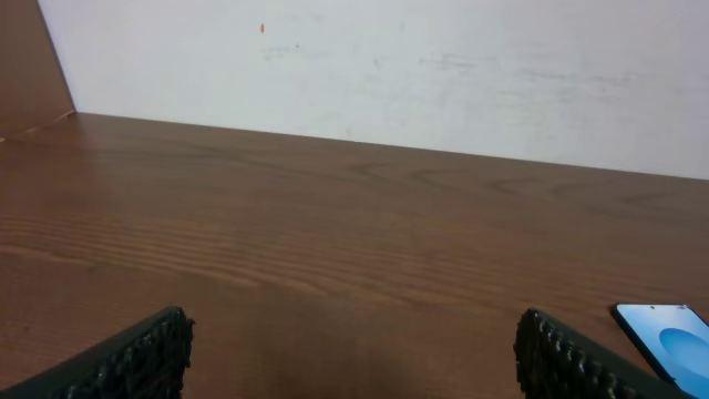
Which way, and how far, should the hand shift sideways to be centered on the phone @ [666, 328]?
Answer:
The side-to-side move that centers the gripper on the phone @ [666, 328] is 269mm right.
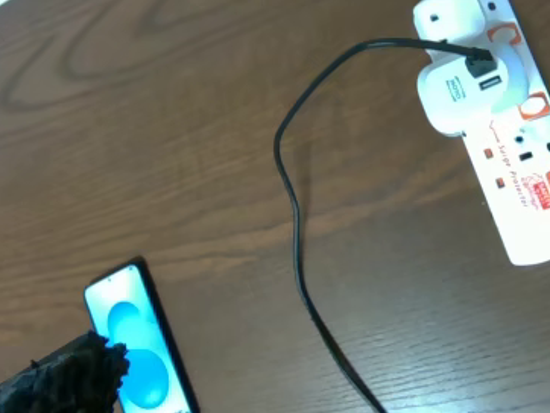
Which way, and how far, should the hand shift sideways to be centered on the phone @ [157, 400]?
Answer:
The side-to-side move that centers the gripper on the phone @ [157, 400] is 169mm left.
